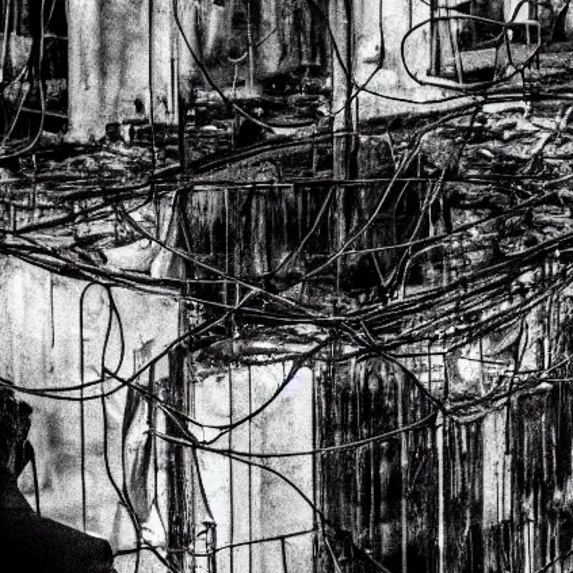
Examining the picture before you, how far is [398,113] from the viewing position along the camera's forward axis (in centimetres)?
1171

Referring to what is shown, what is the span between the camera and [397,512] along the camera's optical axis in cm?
1086

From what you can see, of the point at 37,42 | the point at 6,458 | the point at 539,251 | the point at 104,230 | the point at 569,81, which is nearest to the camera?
the point at 6,458

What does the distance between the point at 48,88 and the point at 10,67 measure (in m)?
0.28

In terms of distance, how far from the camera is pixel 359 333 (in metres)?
6.49

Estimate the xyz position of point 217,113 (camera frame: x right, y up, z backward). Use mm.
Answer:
(-429, 1079, -11454)

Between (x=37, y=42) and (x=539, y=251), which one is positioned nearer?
(x=539, y=251)

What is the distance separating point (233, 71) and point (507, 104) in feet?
6.24

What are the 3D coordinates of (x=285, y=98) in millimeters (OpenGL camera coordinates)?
(-8, 1204, -11759)

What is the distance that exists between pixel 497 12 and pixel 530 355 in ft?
9.38

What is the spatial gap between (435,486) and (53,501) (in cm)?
229

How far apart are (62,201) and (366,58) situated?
13.1 ft

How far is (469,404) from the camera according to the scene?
354 inches

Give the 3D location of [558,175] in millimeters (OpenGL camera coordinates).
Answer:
(1173, 479, -7907)

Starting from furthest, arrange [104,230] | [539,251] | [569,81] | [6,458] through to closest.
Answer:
[569,81] > [104,230] > [539,251] > [6,458]

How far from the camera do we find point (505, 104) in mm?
11549

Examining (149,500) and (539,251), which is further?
(149,500)

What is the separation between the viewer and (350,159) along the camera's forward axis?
10355 millimetres

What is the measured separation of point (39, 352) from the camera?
9.90 metres

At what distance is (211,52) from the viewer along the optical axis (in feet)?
40.9

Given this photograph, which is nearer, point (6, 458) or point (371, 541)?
point (6, 458)

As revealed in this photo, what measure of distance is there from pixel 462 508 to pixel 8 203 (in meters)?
4.02

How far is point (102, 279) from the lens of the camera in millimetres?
6046
